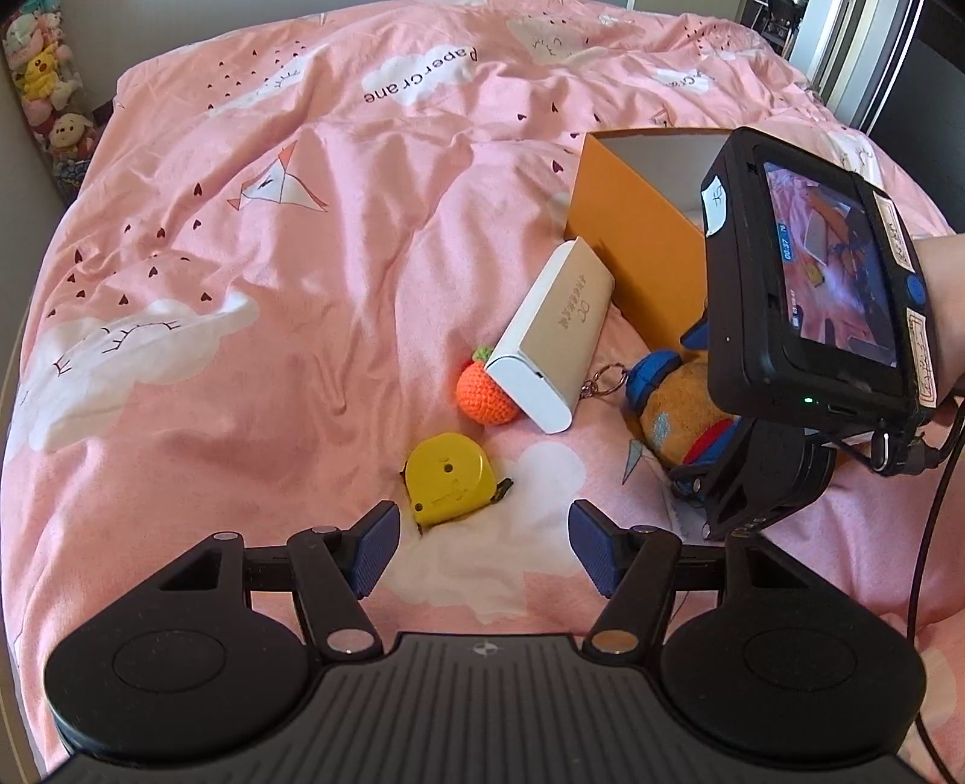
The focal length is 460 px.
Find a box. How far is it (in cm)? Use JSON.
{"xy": [640, 254], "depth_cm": 29.7}
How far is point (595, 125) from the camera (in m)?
0.463
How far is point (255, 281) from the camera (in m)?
0.307
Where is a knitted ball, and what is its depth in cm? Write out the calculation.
Location: (484, 400)
Edge pixels: (467, 362), (497, 425)
Size in the image = sqrt((497 - 467)^2 + (425 - 362)^2) = 70 px
Physical size ≈ 4.2 cm
Distance = focal length * physical size / size in the image = 460 * 4.2 / 70 = 27.6 cm
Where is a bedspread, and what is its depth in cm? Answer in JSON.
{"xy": [254, 254], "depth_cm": 32.5}
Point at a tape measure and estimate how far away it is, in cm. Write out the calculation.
Location: (450, 478)
Edge pixels: (407, 491), (490, 460)
Size in the image = sqrt((490 - 407)^2 + (491 - 460)^2) = 89 px
Physical size ≈ 5.2 cm
Distance = focal length * physical size / size in the image = 460 * 5.2 / 89 = 26.9 cm
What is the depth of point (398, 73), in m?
0.469
